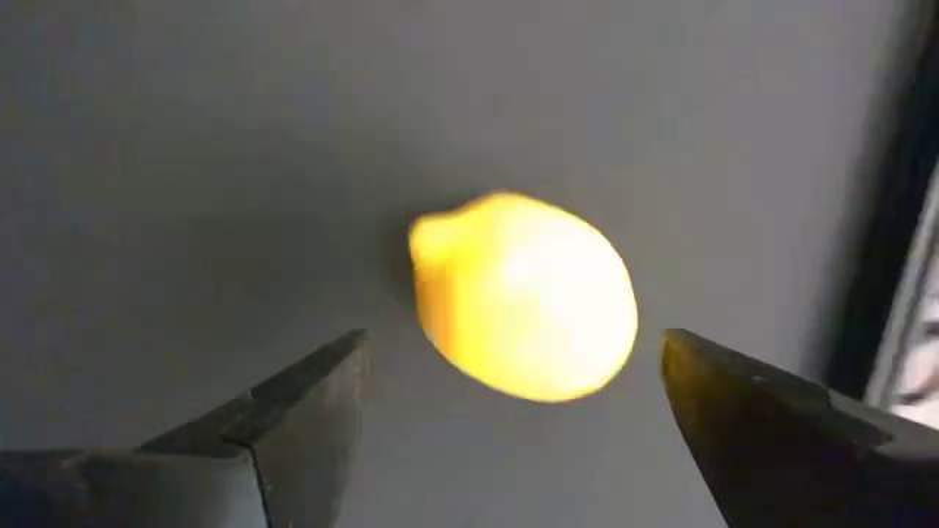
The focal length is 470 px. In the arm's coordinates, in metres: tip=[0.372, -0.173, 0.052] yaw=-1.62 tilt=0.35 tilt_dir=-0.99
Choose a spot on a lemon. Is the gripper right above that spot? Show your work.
Lemon: at (523, 286)
Going straight down, the gripper lands at: (506, 336)
Offset right in the picture ≈ 0.004 m
Offset up in the picture ≈ 0.012 m
Picture right, in the arm's axes = (cos(yaw), sin(yaw)) = (cos(-1.62), sin(-1.62)) = (-0.049, -0.999)
Picture up, in the arm's axes = (-sin(yaw), cos(yaw)) = (0.999, -0.049)
Move = offset right * picture right + offset up * picture up = 0.004 * (-0.049, -0.999) + 0.012 * (0.999, -0.049) = (0.012, -0.005) m
Goal = tip + move = (0.372, -0.173) + (0.012, -0.005) = (0.384, -0.178) m
Distance to move = sqrt(0.012^2 + (-0.005)^2) = 0.013 m
Lined up (within 0.02 m)? 0.013 < 0.02, so yes
